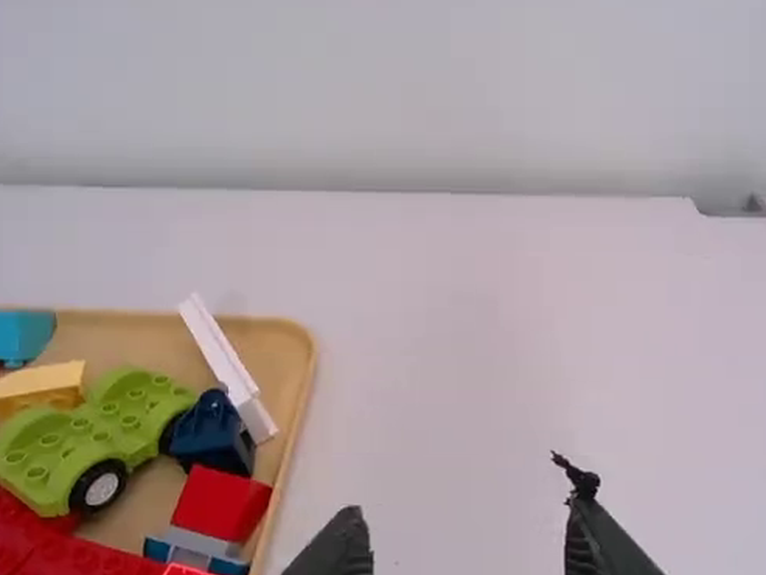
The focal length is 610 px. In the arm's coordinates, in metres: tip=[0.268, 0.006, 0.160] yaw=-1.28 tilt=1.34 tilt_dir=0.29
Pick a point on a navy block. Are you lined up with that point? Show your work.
Navy block: at (213, 434)
Going straight down, the gripper lands: below the image
Gap right in the image ~ -0.124 m
Gap up in the image ~ 0.146 m
Image right, in the arm's axes = (cos(yaw), sin(yaw)) = (cos(-1.28), sin(-1.28)) = (0.287, -0.958)
Image up, in the arm's axes = (-sin(yaw), cos(yaw)) = (0.958, 0.287)
Move = gap right * image right + gap up * image up = -0.124 * (0.287, -0.958) + 0.146 * (0.958, 0.287) = (0.104, 0.161) m
Goal = tip + move = (0.268, 0.006) + (0.104, 0.161) = (0.372, 0.167) m
Distance to move = sqrt(0.104**2 + 0.161**2) = 0.192 m
Lined up (within 0.02 m)? 0.192 >= 0.02, so no
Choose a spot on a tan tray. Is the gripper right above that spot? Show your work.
Tan tray: at (302, 355)
Going straight down, the gripper lands: below the image
Gap right in the image ~ -0.101 m
Gap up in the image ~ 0.233 m
Image right, in the arm's axes = (cos(yaw), sin(yaw)) = (cos(-1.28), sin(-1.28)) = (0.287, -0.958)
Image up, in the arm's axes = (-sin(yaw), cos(yaw)) = (0.958, 0.287)
Move = gap right * image right + gap up * image up = -0.101 * (0.287, -0.958) + 0.233 * (0.958, 0.287) = (0.194, 0.164) m
Goal = tip + move = (0.268, 0.006) + (0.194, 0.164) = (0.462, 0.170) m
Distance to move = sqrt(0.194**2 + 0.164**2) = 0.254 m
Lined up (within 0.02 m)? 0.254 >= 0.02, so no
